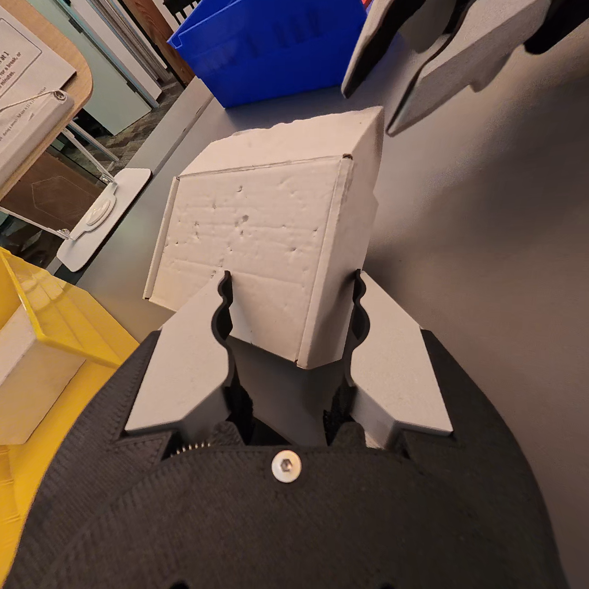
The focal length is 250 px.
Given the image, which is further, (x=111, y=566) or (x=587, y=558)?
(x=587, y=558)

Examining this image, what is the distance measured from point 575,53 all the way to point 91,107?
5.111m

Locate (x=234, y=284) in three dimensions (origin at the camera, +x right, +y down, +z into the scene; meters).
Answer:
(-0.036, -0.006, 0.148)

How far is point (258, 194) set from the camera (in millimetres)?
148

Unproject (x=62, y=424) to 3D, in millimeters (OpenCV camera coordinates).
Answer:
(-244, 137, 260)

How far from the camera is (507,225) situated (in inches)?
5.91

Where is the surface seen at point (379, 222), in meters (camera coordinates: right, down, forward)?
(0.066, -0.056, 0.192)

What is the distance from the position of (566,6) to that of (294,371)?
0.220m

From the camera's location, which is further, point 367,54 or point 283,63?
point 283,63

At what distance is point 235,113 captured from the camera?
39.9cm

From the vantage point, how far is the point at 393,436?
0.062 metres

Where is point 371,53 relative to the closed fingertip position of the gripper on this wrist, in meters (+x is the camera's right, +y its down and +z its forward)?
(0.041, -0.113, -0.022)

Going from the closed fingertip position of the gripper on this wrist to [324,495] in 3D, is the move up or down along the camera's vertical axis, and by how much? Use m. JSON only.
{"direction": "down", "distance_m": 0.052}

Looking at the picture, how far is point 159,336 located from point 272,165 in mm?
113

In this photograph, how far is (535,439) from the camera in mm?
109

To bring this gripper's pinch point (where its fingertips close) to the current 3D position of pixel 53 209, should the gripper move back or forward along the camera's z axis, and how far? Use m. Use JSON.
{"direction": "forward", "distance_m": 1.898}

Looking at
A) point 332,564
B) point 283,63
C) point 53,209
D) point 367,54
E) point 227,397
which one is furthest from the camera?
point 53,209

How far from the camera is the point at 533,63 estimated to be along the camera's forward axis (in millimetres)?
188

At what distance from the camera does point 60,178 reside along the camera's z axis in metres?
2.028

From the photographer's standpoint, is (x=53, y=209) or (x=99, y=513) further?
(x=53, y=209)

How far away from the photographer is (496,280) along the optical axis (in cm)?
14.1

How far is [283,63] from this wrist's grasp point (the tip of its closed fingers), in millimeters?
302

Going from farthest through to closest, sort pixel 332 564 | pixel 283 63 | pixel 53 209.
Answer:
pixel 53 209 > pixel 283 63 > pixel 332 564

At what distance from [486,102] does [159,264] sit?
286 millimetres

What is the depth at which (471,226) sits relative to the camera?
0.159m

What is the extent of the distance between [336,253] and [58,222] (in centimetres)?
289.7

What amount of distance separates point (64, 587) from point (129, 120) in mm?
4993
